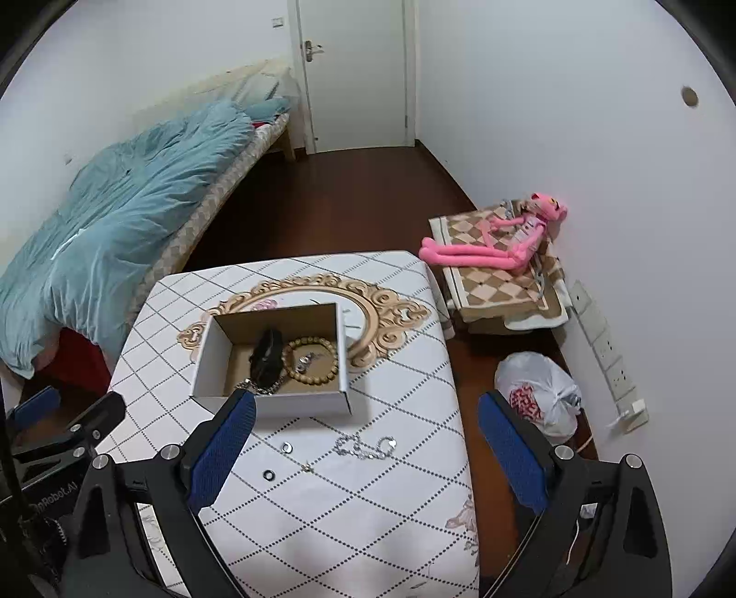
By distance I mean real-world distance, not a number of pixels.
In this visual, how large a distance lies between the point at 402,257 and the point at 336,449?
343 millimetres

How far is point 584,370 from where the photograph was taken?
2.045 feet

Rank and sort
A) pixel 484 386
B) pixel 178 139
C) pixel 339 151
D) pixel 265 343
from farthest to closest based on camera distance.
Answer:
pixel 339 151 → pixel 178 139 → pixel 484 386 → pixel 265 343

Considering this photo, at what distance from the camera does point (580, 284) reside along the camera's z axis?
62.7cm

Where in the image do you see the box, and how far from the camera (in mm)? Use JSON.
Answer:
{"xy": [272, 405], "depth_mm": 285}

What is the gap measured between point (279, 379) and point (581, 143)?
0.875 meters

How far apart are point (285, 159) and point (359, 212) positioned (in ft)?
3.906

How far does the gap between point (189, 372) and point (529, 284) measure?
87.6 cm

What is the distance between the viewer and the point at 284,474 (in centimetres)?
27.6

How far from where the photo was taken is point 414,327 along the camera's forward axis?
0.401 meters

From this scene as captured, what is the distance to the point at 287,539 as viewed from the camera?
0.226 meters

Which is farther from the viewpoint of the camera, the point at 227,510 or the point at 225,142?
the point at 225,142

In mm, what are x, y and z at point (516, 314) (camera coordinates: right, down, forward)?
(410, 6, 701)

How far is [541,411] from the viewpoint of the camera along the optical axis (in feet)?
1.797

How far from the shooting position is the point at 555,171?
634mm

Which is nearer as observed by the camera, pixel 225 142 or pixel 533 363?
pixel 533 363

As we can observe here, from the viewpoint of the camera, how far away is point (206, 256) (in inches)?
50.61

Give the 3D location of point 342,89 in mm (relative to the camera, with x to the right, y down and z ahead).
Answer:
(-191, -1769, 1726)
